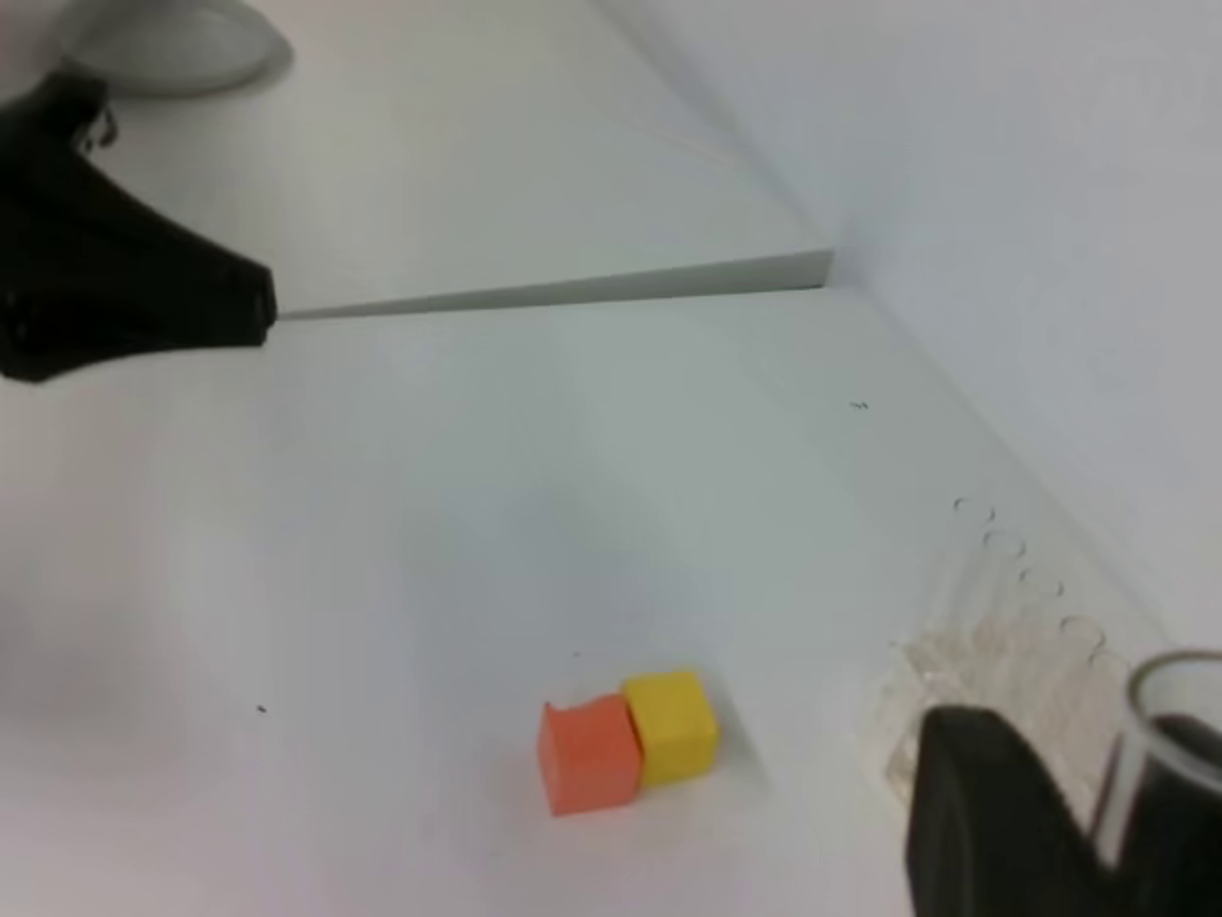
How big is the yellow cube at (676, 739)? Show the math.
Physical span ≈ 5.0 cm
Edges: (661, 674), (685, 779)
Span in the image = √((685 - 661)² + (779 - 674)²) = 108 px
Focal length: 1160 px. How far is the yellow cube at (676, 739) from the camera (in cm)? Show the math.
Distance = focal length × physical span / span in the image = 1160 × 5.0 / 108 = 53.7 cm
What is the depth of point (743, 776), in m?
0.569
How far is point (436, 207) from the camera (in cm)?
93.4
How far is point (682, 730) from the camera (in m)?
0.536
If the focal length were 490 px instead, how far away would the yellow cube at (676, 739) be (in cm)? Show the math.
Distance = focal length × physical span / span in the image = 490 × 5.0 / 108 = 22.7 cm
